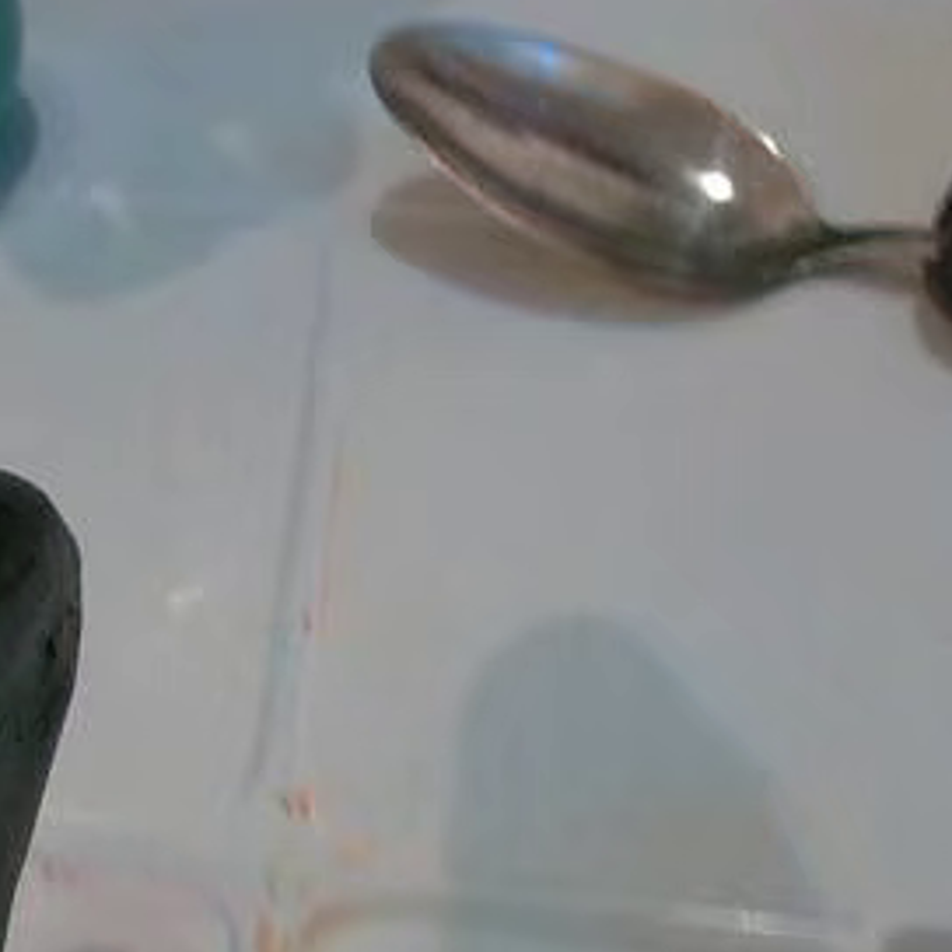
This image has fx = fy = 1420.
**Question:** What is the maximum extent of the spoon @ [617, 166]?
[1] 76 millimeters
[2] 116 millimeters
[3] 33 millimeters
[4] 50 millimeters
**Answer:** [1]

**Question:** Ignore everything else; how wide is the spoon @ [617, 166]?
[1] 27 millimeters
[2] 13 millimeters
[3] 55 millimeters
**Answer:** [1]

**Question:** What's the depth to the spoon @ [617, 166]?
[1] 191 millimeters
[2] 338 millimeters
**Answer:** [1]

